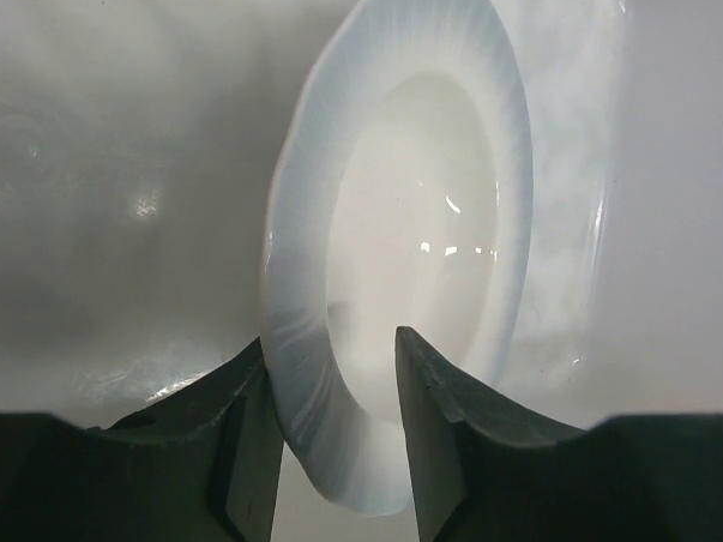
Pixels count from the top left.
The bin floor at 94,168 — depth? approximately 15.2 cm
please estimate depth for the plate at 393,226 approximately 20.3 cm
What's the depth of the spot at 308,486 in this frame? approximately 22.2 cm
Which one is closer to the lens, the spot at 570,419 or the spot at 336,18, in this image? the spot at 336,18
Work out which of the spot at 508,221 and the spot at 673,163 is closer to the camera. the spot at 508,221
